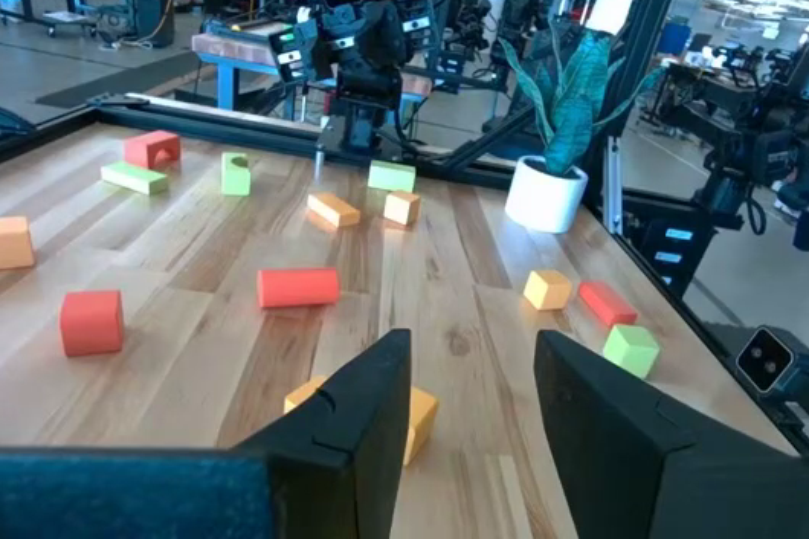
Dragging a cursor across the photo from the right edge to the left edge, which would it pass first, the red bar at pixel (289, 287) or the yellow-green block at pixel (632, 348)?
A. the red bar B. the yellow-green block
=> B
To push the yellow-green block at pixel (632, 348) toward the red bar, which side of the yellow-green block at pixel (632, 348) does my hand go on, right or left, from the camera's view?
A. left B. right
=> B
